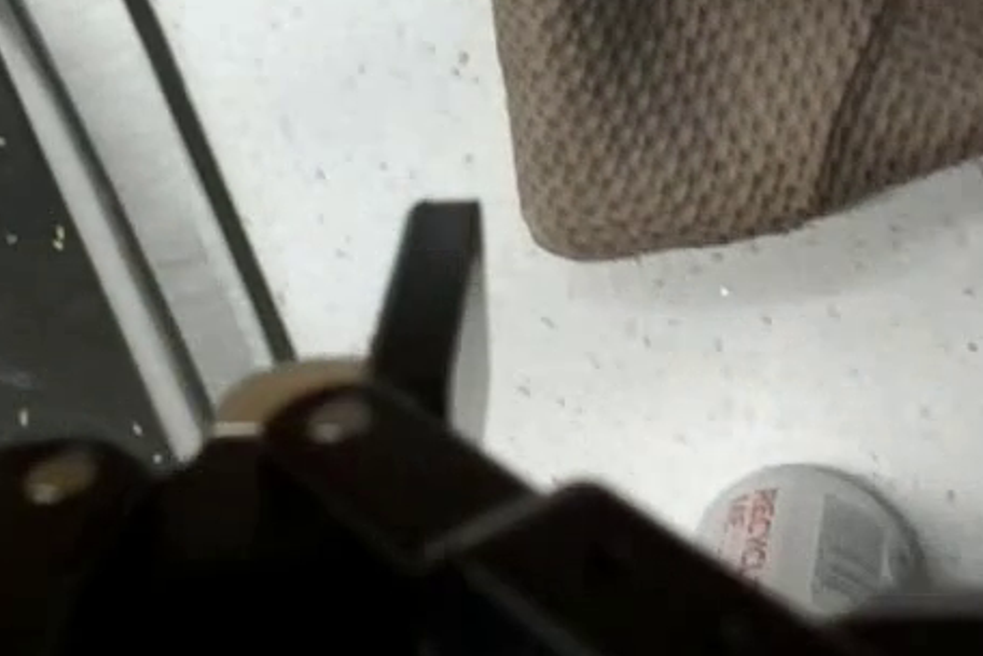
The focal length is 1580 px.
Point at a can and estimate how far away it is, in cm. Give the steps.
Location: (805, 531)
Endpoints: (726, 487), (909, 588)
Span in the image = sqrt((909 - 726)^2 + (588 - 487)^2) = 209 px
Actual span ≈ 5.1 cm
Distance from the camera = focal length * actual span / span in the image = 1580 * 5.1 / 209 = 38.6 cm
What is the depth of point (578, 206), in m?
0.363
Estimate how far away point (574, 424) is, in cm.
41.6
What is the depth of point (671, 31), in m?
0.353
